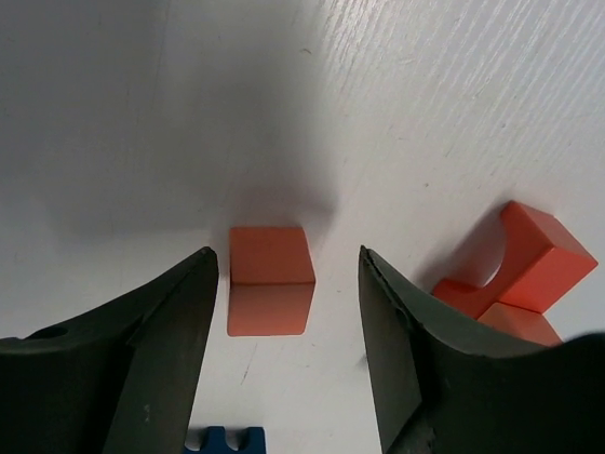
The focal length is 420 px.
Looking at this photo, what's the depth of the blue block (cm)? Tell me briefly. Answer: Somewhere near 26 cm.
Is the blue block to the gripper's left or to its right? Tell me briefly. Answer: Looks like left.
